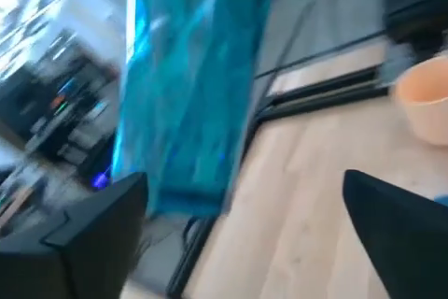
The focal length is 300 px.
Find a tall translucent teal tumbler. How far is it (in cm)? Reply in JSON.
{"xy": [197, 1], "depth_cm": 15.7}
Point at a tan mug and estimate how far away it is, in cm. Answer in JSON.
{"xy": [438, 88], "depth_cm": 40.0}
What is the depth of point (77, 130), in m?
2.853
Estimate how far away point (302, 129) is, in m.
0.625
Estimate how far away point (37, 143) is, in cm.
249.6
